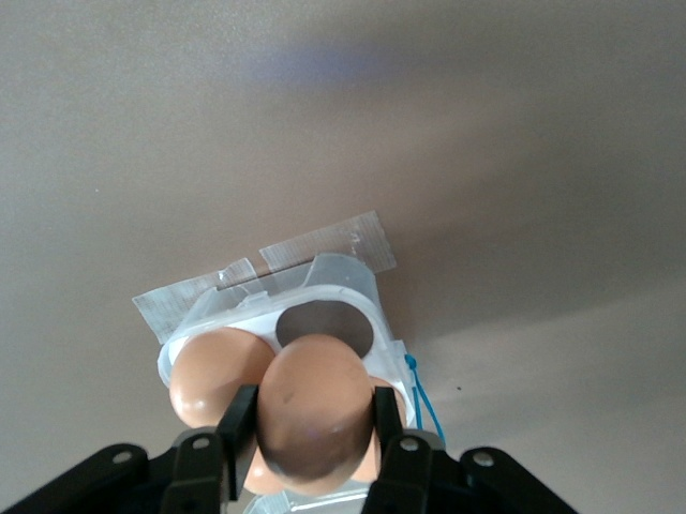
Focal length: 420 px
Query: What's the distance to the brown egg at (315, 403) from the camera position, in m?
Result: Roughly 0.133 meters from the viewpoint.
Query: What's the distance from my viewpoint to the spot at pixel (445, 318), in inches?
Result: It's 8.2 inches away.
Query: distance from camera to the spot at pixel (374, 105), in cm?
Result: Around 16.0 centimeters.
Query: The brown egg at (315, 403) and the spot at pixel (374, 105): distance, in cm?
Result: roughly 11.1 centimeters
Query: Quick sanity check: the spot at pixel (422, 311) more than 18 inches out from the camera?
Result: nope
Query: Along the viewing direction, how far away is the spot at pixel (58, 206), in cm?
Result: That's 18.9 centimeters.
